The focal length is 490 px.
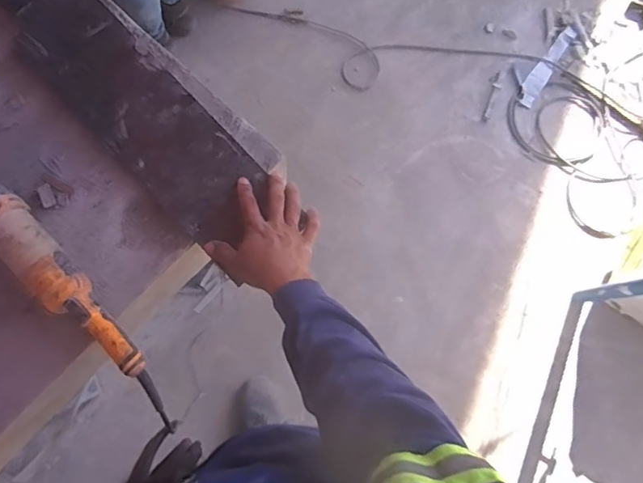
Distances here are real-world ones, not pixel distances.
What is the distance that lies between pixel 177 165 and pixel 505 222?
47.11 inches

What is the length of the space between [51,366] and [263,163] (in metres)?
0.41

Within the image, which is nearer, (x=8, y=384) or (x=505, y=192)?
(x=8, y=384)

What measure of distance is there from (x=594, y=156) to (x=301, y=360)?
4.991ft

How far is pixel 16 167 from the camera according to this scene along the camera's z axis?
704 mm

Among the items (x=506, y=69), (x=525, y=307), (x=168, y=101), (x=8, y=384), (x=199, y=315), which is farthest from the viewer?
(x=506, y=69)

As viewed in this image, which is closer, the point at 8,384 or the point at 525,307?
the point at 8,384

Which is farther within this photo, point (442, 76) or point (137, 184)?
point (442, 76)

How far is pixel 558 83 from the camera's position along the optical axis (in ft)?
5.68

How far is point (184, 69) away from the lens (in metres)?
0.77

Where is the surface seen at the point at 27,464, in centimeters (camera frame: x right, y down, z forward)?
(-78.4, 58.7, 128.1)

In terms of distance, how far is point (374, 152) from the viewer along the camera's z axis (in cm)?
161.0

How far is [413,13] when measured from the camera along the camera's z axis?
1.67 metres

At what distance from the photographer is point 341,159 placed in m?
1.58

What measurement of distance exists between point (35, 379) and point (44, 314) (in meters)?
0.09

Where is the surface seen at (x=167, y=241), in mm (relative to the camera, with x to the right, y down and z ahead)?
(-230, -2, 705)

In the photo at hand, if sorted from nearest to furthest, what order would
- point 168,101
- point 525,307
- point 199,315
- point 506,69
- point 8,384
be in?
point 8,384 < point 168,101 < point 199,315 < point 525,307 < point 506,69

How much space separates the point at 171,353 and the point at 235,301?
0.23 meters

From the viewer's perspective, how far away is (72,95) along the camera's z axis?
2.384 ft

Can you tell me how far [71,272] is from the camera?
634mm

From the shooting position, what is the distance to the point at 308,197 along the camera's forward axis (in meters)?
1.53

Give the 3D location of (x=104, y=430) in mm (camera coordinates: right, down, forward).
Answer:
(-596, 508, 1333)

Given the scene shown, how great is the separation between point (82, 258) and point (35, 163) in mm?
169
